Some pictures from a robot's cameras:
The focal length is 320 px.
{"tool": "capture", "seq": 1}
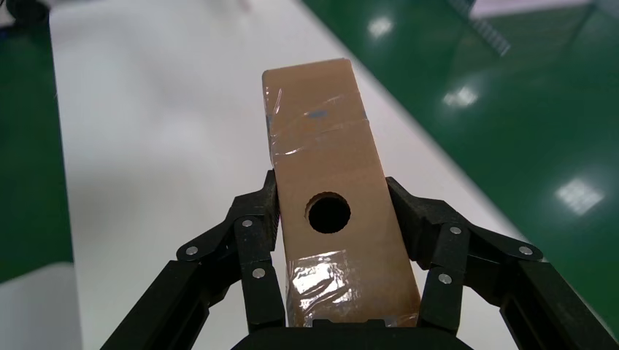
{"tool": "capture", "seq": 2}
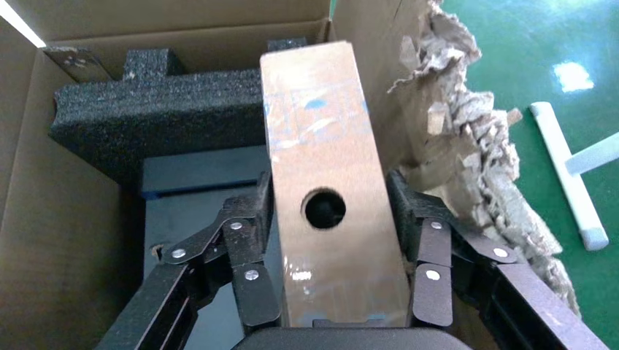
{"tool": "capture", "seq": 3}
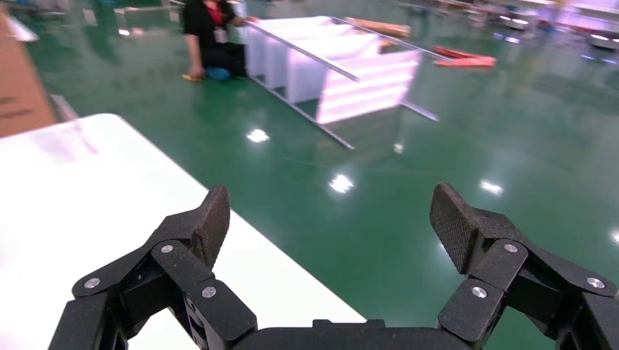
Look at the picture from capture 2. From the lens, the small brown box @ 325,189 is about six inches away.
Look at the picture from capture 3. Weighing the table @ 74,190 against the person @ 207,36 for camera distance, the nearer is the table.
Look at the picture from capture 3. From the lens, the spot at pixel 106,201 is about twenty-seven inches away.
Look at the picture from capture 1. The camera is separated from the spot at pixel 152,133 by twenty inches.
